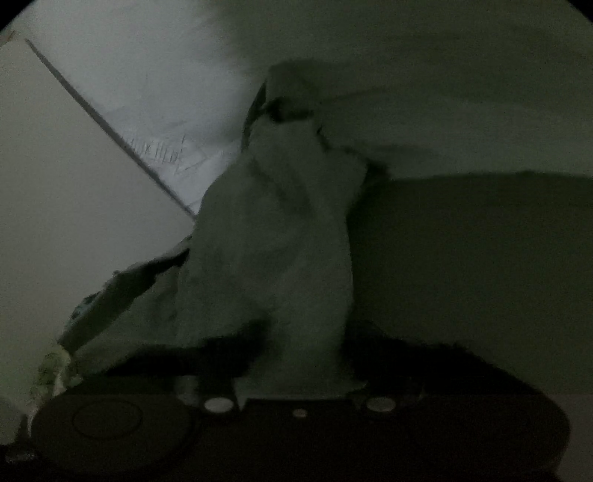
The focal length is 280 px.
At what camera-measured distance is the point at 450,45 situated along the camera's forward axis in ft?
0.436

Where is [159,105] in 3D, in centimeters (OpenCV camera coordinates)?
(-17.8, -19.2, 27.4)

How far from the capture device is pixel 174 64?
0.230 meters

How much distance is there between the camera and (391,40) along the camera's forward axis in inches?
6.10

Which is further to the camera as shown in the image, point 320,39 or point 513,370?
point 320,39

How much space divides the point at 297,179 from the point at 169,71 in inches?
9.53

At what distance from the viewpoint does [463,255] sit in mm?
154

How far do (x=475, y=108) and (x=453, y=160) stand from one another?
0.185ft

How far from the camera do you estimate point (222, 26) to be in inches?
7.62

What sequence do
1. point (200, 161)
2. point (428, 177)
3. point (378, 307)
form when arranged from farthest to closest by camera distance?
point (200, 161) → point (428, 177) → point (378, 307)

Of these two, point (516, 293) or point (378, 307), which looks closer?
point (516, 293)

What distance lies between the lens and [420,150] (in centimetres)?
22.8

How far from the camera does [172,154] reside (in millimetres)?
329

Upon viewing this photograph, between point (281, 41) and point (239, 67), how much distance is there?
0.193 ft

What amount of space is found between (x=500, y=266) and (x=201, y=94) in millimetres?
332

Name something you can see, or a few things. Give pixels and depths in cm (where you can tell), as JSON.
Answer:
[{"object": "dark flat tabletop", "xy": [474, 267], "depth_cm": 14.4}, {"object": "pale board", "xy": [66, 185]}, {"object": "light sheet-covered back wall", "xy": [444, 93], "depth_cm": 17.0}]

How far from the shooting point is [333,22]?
6.37 inches

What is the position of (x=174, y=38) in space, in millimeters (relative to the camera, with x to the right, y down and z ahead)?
(-136, -236, 203)
